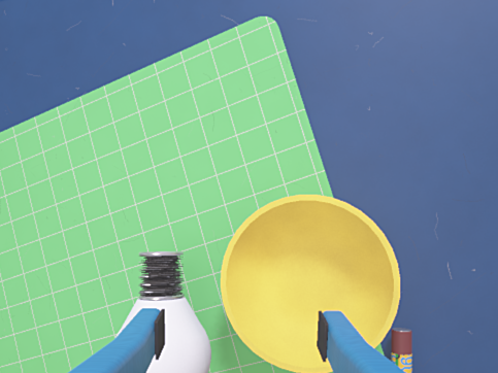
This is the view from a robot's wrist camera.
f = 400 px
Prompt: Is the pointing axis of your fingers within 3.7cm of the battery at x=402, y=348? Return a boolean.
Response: False

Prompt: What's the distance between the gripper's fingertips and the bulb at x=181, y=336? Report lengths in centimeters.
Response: 5.3cm.

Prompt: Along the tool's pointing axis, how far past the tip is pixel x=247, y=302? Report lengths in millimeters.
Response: 60mm.

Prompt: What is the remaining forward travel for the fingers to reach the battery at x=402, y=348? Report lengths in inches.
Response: 1.5in.

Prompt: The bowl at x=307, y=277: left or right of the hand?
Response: Right.

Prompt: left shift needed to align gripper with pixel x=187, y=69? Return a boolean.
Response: True

